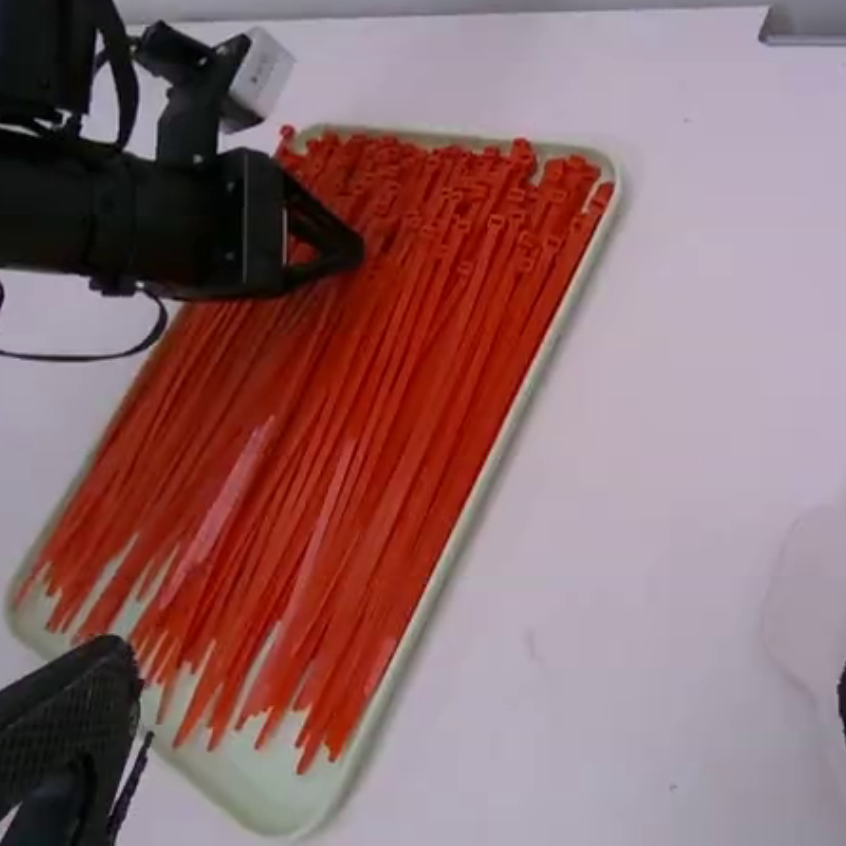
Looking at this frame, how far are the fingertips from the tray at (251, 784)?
The tray at (251, 784) lies roughly 29.5 cm from the fingertips.
